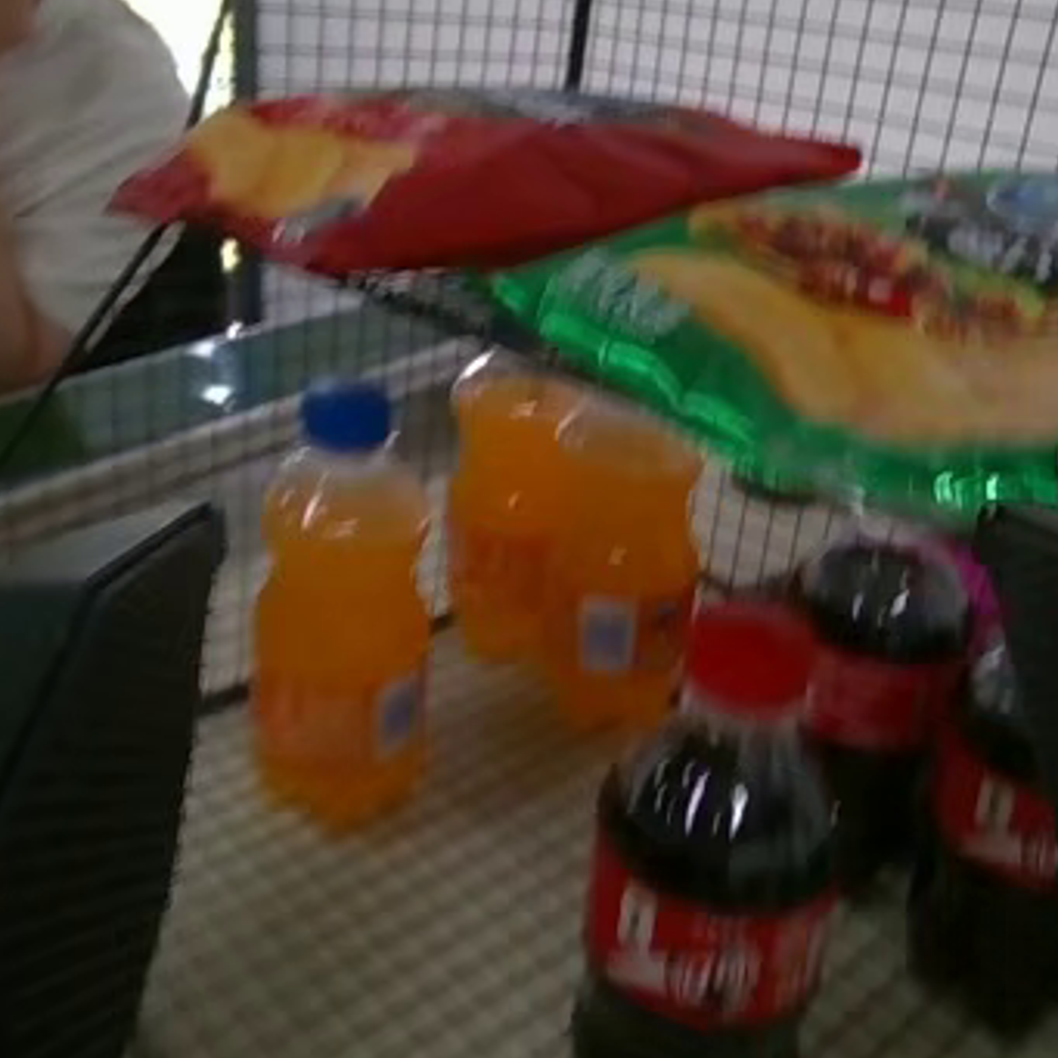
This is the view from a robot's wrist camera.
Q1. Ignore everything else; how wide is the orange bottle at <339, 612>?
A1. 0.055 meters

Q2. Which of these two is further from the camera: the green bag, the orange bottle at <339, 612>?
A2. the orange bottle

